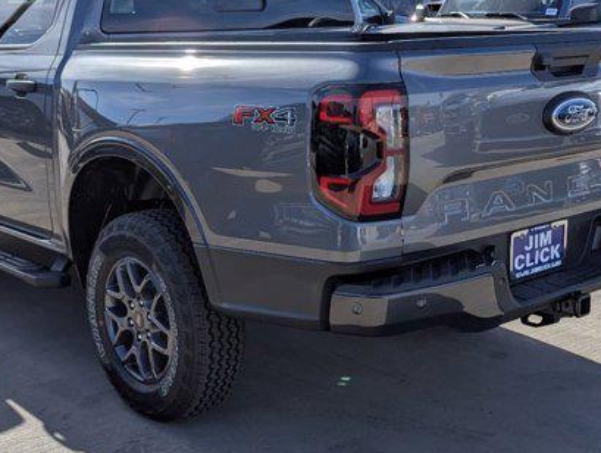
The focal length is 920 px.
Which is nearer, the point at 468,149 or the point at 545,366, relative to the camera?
the point at 468,149

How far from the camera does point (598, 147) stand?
3.40m

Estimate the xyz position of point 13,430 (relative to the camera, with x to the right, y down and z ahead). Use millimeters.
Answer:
(-1101, 782, 3485)

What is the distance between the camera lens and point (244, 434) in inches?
137

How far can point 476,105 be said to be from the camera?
2.92 metres

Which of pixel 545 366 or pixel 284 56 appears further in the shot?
pixel 545 366

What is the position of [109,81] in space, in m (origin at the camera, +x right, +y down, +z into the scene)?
(-0.73, -0.55, 3.47)

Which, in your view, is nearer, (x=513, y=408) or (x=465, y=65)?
(x=465, y=65)

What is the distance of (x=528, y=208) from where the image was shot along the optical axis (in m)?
3.17

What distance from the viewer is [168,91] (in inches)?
126

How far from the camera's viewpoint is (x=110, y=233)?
11.6 ft

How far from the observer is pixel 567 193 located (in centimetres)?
331

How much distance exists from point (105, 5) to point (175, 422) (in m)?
1.79

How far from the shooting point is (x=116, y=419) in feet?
11.7

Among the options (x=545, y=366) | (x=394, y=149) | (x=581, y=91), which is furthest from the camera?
(x=545, y=366)

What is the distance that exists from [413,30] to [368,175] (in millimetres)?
1081

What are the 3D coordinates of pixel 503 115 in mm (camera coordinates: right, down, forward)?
(657, -360, 2997)

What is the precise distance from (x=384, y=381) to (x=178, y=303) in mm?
1149

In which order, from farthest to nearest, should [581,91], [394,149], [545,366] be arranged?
1. [545,366]
2. [581,91]
3. [394,149]

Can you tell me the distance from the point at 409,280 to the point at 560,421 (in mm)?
1167

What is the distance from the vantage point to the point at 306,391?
12.7 feet

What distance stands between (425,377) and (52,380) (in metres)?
1.63

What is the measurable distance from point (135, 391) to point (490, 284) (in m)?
1.46
